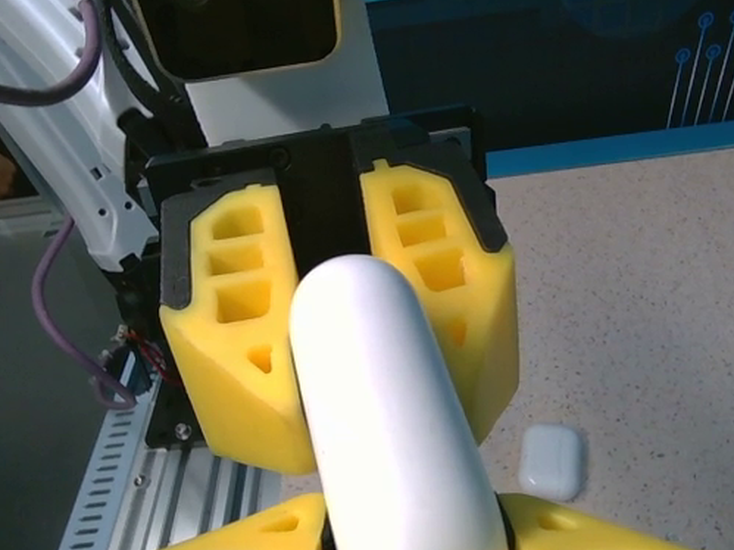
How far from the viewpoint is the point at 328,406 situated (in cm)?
7.8

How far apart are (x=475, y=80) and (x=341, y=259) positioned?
0.68 meters

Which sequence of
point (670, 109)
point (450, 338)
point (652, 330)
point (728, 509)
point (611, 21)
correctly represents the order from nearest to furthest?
point (450, 338) → point (728, 509) → point (652, 330) → point (611, 21) → point (670, 109)

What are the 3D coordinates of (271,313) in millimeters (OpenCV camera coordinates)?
(-17, 7, 105)

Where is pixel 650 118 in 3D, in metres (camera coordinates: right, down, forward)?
(0.376, -0.208, 0.748)

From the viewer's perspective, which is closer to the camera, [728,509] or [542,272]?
[728,509]

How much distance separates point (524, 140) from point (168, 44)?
702 mm

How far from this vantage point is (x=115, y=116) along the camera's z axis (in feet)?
0.93

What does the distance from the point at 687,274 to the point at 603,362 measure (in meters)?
0.15

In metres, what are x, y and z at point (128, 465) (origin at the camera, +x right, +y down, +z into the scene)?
(-0.201, 0.161, 0.490)

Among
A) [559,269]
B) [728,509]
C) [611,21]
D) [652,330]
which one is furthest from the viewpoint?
[611,21]

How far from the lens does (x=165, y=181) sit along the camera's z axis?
0.15 meters

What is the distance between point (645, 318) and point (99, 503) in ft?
1.63

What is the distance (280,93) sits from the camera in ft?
0.54

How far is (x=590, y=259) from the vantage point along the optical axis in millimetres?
582

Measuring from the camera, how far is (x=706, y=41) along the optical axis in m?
0.68

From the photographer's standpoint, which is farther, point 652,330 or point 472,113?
point 652,330

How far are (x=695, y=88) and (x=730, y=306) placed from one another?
352 millimetres

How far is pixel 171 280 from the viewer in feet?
0.38

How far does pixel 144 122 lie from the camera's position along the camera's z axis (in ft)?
0.90

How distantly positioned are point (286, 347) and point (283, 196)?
6.5 centimetres

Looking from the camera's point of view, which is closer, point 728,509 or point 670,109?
point 728,509

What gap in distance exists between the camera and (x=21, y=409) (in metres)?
0.56
